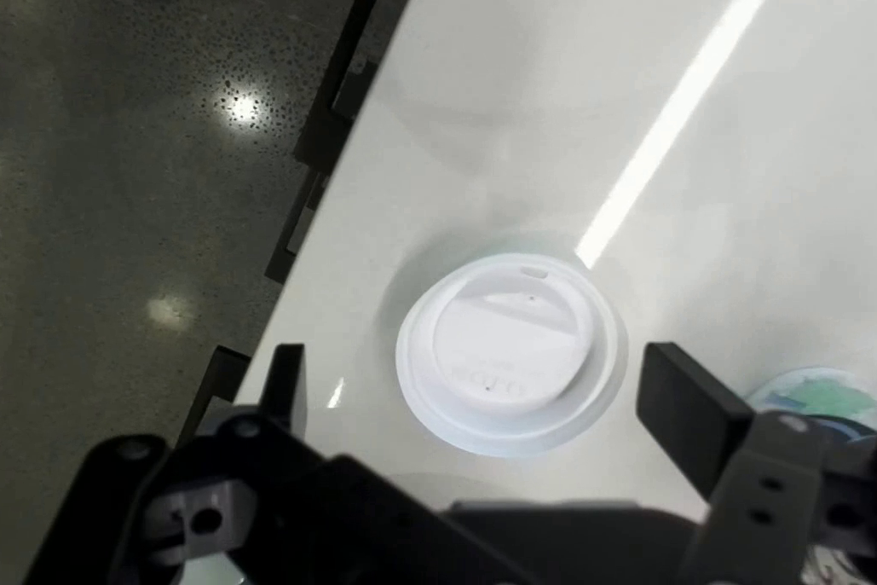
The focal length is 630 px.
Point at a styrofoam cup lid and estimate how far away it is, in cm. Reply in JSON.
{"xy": [510, 357], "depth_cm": 27.0}
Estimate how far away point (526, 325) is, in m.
0.264
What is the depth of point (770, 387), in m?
0.266
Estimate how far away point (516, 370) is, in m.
0.272
